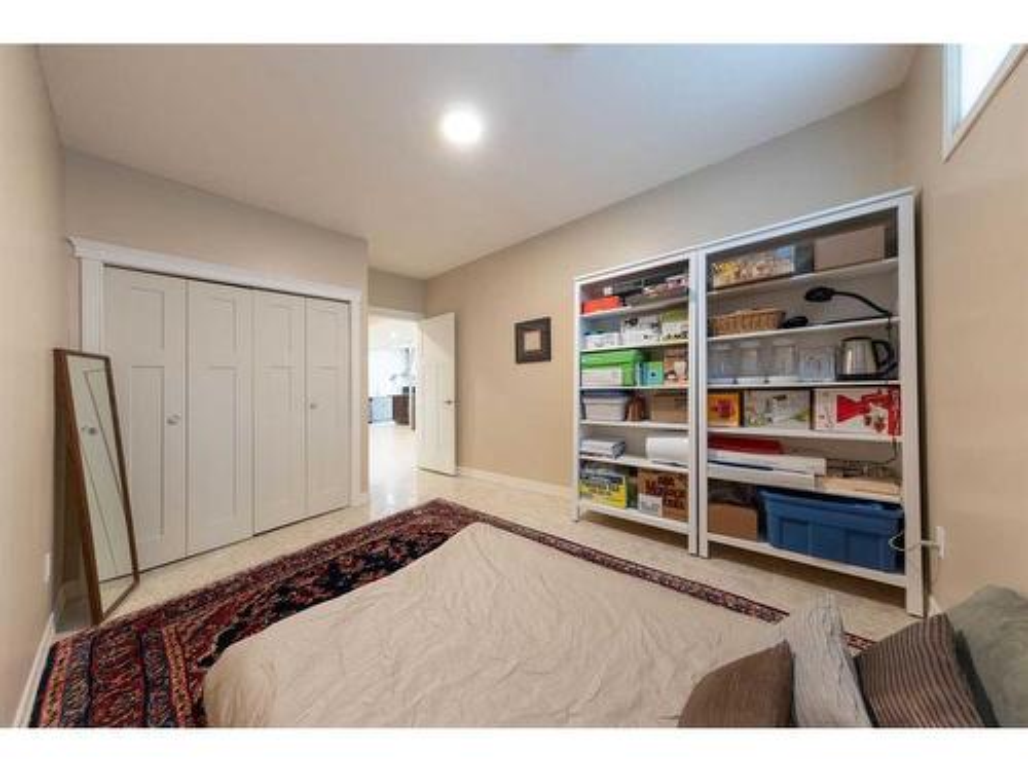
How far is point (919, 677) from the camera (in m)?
0.657
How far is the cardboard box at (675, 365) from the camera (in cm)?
256.7
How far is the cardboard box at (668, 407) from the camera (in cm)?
260.0
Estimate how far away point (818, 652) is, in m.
0.658
